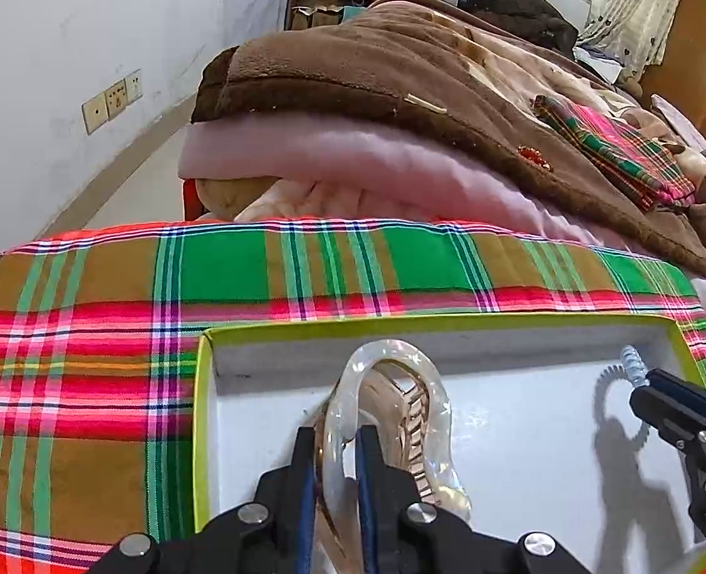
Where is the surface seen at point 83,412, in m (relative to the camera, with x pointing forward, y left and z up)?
(0.125, 0.112, -0.048)

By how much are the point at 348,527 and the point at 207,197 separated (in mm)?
375

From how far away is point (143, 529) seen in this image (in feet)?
0.342

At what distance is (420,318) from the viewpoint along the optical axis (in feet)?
0.485

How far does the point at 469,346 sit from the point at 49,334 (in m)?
0.198

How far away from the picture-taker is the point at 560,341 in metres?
0.179

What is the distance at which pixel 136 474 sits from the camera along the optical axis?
0.116 metres

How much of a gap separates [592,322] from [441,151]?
0.215 metres

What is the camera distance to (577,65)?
1232 millimetres

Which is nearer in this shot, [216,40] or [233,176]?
[233,176]

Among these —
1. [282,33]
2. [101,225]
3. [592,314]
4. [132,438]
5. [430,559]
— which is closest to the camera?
[430,559]

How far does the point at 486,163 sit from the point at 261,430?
0.320 meters

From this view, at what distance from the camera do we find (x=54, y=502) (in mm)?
97

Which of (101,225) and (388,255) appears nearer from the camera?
(388,255)

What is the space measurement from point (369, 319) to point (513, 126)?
17.73 inches

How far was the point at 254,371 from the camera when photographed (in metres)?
0.147

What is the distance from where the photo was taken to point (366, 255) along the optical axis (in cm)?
20.4

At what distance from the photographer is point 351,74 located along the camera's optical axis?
1.079 ft

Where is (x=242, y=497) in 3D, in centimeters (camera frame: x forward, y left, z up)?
(12.0, 4.0, -7.5)

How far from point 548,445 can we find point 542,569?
11.7 centimetres

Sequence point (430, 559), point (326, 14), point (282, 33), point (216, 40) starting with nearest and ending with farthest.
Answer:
point (430, 559) < point (282, 33) < point (216, 40) < point (326, 14)

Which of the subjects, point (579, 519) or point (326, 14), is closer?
point (579, 519)

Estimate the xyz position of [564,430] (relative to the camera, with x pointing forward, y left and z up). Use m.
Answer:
(0.161, -0.106, -0.067)
